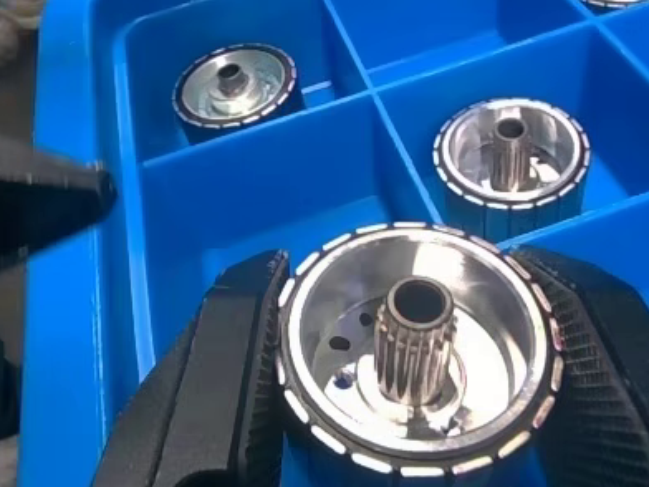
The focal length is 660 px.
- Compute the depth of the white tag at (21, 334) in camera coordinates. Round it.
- Not in this picture.
